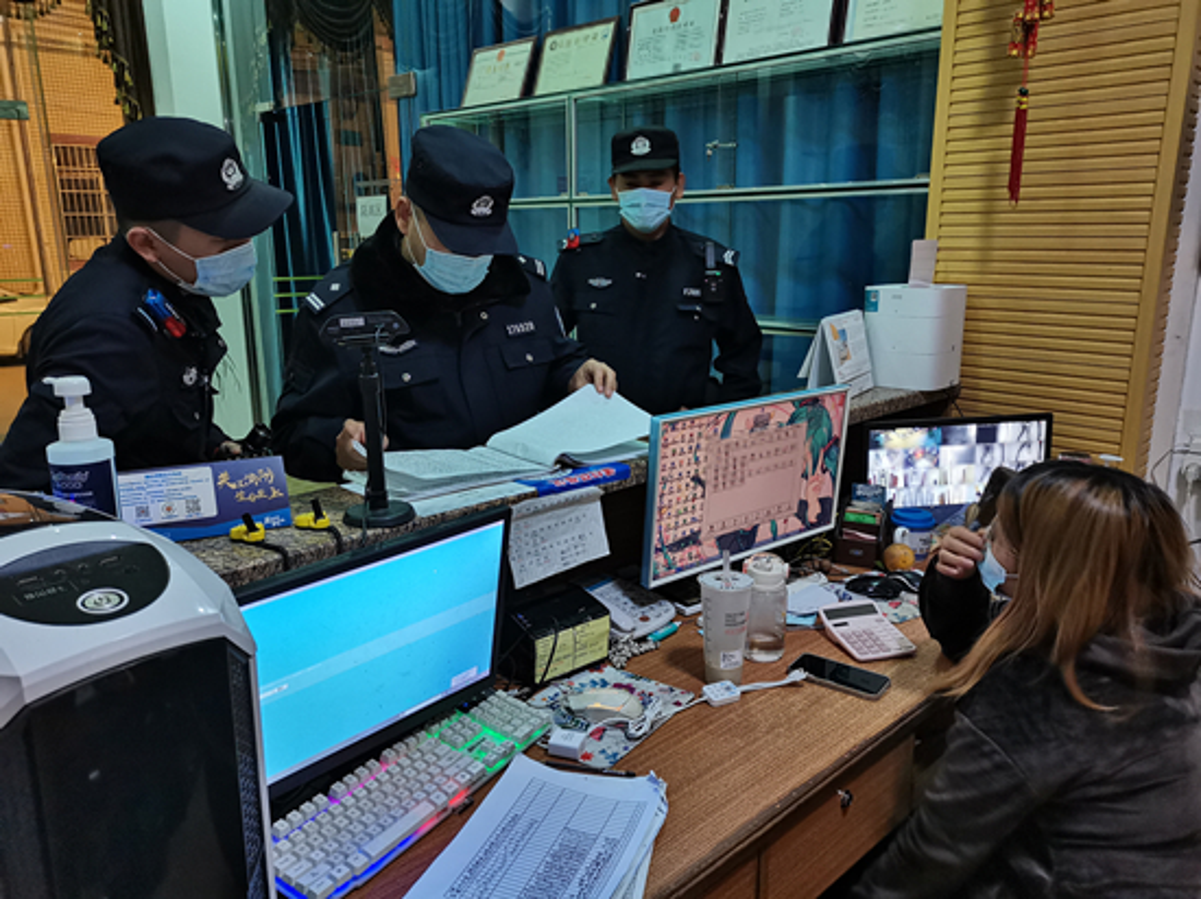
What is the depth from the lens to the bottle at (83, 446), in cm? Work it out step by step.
Edge pixels: (74, 375), (84, 506)
Real size parallel to the image plane ~ 15.3 cm
Size in the image = sqrt((84 - 74)**2 + (506 - 375)**2) = 131 px
Focal length ~ 900 px
Depth = focal length * real size / size in the image = 900 * 15.3 / 131 = 105.1 cm
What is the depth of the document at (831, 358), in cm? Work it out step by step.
Edge pixels: (850, 310), (851, 396)
Real size parallel to the image plane ~ 20.7 cm
Size in the image = sqrt((851 - 850)**2 + (396 - 310)**2) = 86 px
Depth = focal length * real size / size in the image = 900 * 20.7 / 86 = 216.6 cm
